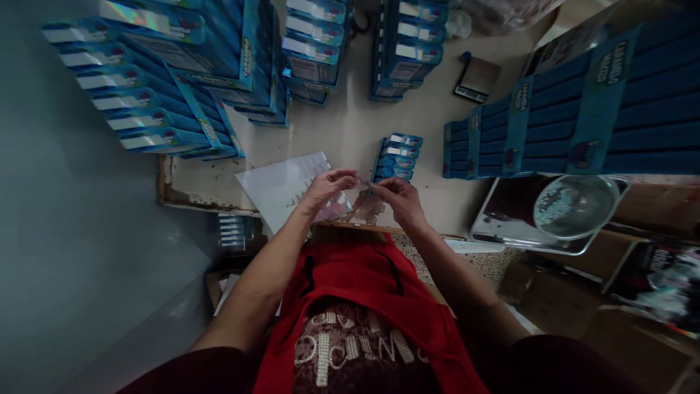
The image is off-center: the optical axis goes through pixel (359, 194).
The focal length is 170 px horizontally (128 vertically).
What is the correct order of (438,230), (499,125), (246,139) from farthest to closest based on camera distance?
(438,230) → (246,139) → (499,125)

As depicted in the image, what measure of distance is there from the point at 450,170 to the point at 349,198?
32.9 cm

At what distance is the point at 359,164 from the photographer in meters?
0.51

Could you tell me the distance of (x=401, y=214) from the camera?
1.008 feet

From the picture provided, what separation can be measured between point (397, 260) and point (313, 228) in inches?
20.62

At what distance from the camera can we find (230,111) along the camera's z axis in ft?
1.40

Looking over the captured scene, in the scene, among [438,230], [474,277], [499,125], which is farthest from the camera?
[438,230]

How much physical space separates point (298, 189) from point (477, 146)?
1.592 ft

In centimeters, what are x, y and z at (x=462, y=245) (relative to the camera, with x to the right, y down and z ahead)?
(77.6, 50.5, 128.5)

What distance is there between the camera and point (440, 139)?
1.721 ft

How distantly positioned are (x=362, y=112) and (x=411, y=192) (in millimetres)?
343

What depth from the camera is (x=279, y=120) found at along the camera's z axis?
15.77 inches

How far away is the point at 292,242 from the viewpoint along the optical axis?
0.33 metres

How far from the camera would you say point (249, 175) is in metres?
0.48

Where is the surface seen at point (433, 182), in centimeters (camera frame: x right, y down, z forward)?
(24.3, -5.1, 55.7)

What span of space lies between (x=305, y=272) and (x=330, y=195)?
0.986ft

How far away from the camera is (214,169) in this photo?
18.49 inches

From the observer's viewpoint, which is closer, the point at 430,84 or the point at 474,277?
the point at 474,277

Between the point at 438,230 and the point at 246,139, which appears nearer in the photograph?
the point at 246,139

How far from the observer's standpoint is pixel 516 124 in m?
0.31

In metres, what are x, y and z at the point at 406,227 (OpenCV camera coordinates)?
(0.086, 0.078, 0.309)

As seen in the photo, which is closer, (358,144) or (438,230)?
(358,144)

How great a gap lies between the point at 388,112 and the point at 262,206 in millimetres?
508
